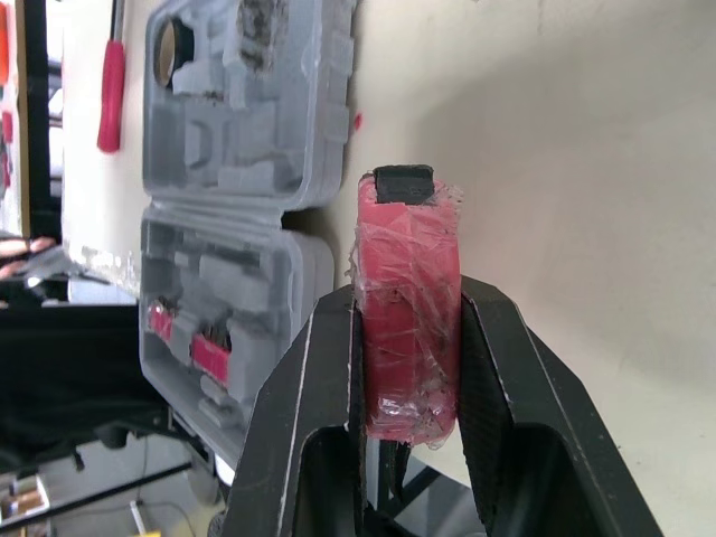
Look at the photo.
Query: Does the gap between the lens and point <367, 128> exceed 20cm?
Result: No.
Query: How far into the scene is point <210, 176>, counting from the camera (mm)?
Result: Approximately 245mm.
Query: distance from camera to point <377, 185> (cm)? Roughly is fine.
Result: Approximately 8cm.
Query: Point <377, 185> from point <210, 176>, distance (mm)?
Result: Approximately 186mm.
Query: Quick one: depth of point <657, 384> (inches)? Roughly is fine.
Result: Approximately 4in.
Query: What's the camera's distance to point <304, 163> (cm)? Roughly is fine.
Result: Approximately 16cm.
